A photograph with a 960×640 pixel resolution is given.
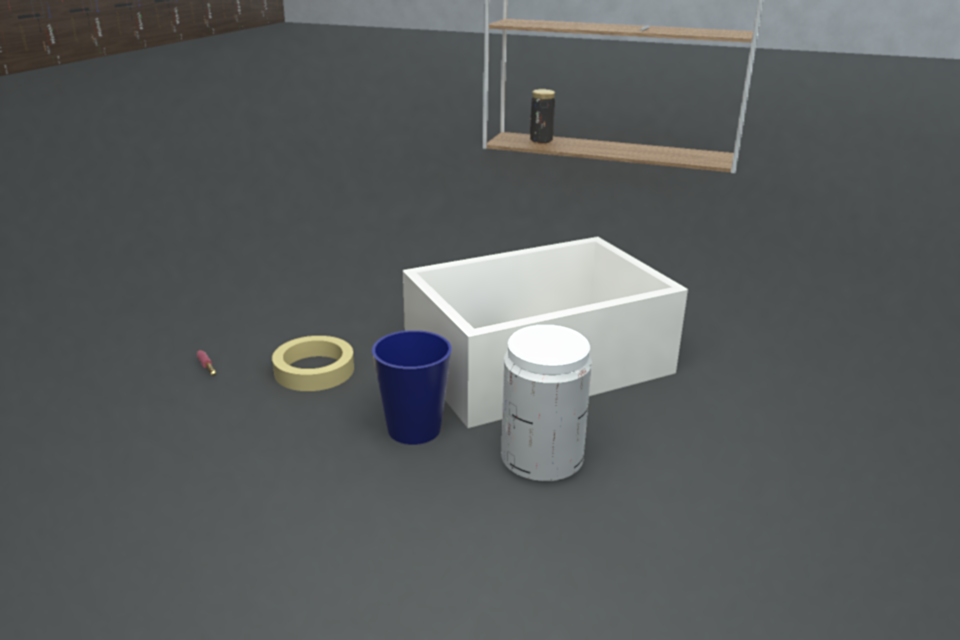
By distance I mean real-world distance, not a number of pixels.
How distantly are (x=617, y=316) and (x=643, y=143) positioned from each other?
129.3 cm

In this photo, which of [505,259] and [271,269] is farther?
[271,269]

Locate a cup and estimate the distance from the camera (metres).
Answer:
[412, 386], 0.836 metres

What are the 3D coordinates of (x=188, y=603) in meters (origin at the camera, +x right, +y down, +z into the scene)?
(-0.249, 0.242, 0.674)

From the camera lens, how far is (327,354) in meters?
1.056

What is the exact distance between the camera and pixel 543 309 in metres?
1.133

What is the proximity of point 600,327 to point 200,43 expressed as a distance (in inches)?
133.83

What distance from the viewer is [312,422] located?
91.9 cm

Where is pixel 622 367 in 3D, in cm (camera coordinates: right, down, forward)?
(17.8, 5.9, 98.4)

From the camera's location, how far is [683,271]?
1336 mm

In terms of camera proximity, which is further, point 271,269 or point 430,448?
point 271,269

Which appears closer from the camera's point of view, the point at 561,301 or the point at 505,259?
the point at 505,259

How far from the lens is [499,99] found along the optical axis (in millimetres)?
2623

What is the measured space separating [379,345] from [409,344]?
0.134 ft

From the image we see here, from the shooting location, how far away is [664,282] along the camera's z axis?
0.997 meters

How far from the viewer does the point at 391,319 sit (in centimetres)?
116.0

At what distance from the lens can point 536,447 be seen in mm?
802

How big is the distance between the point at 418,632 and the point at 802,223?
1.227 m
